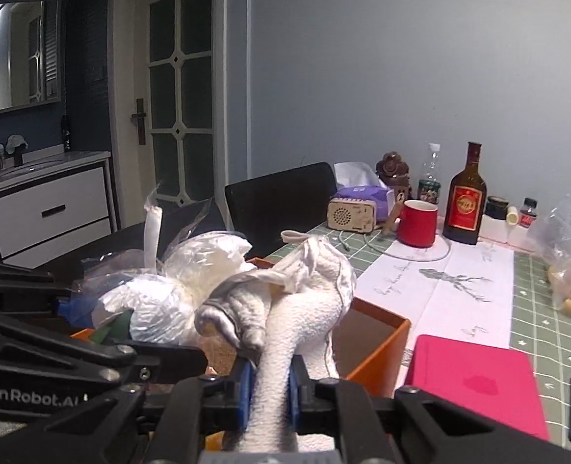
Is it the case that the point at (357, 136) lies farther from the camera than the point at (1, 335)?
yes
Is it the case that the point at (343, 138) lies farther from the camera than the point at (540, 150)?
yes
Is it the case that the point at (288, 444) lies farther from the camera than the point at (339, 3)?
no
How distant is the point at (343, 138) from the point at (288, 444)? Use centimeters. Digits only.
111.8
How far is the point at (339, 3) away from the point at (540, 150)? Use centimeters. Digits only.
73.5
depth from camera for the point at (264, 383)
Use centimeters. Digits only.
11.4
